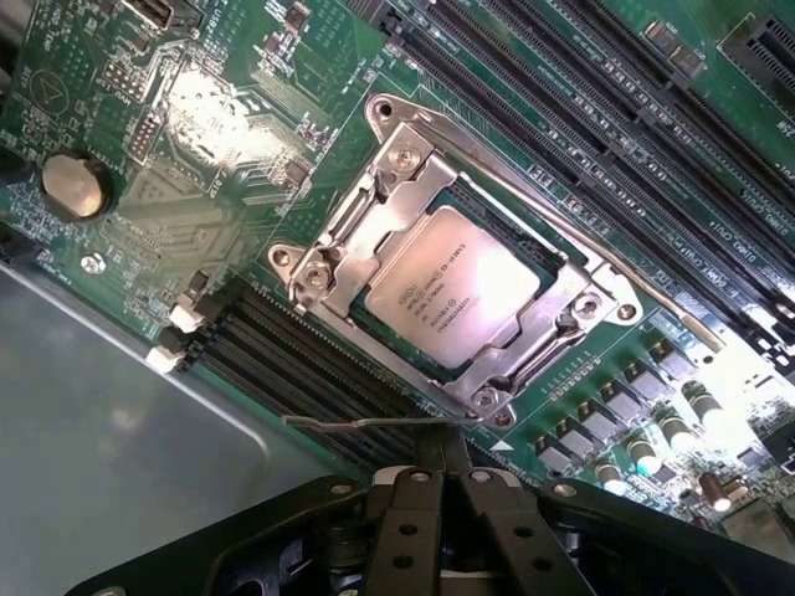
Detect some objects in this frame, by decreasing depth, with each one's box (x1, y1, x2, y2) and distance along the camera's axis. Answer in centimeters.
1. cylindrical capacitor: [595, 463, 629, 497]; 17.1 cm
2. cylindrical capacitor: [698, 473, 732, 513]; 16.5 cm
3. cylindrical capacitor: [629, 440, 662, 476]; 16.3 cm
4. cylindrical capacitor: [660, 416, 696, 452]; 15.6 cm
5. cylindrical capacitor: [689, 394, 725, 431]; 15.1 cm
6. green motherboard: [0, 0, 795, 529]; 14.9 cm
7. silver CPU processor: [268, 96, 642, 428]; 14.6 cm
8. gray square inductor: [365, 206, 540, 369]; 14.6 cm
9. metal CPU socket bracket: [268, 94, 722, 430]; 14.2 cm
10. black memory slot: [427, 1, 790, 324]; 12.6 cm
11. black memory slot: [401, 30, 754, 334]; 12.4 cm
12. black memory slot: [484, 0, 795, 273]; 11.8 cm
13. black memory slot: [559, 0, 795, 216]; 11.7 cm

